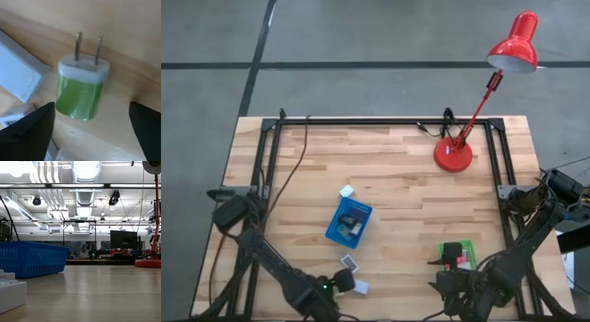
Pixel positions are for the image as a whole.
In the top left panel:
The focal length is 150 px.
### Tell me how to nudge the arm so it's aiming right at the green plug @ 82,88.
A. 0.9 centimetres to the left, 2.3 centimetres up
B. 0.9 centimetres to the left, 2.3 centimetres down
A.

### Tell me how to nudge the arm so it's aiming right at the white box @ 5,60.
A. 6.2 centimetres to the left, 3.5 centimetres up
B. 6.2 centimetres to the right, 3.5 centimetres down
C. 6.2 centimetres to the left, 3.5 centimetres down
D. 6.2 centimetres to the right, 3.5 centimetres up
A.

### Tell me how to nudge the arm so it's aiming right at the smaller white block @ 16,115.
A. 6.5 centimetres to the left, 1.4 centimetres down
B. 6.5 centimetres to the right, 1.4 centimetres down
A.

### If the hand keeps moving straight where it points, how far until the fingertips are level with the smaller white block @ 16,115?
1.1 centimetres

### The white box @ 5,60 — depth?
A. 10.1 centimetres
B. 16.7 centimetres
A.

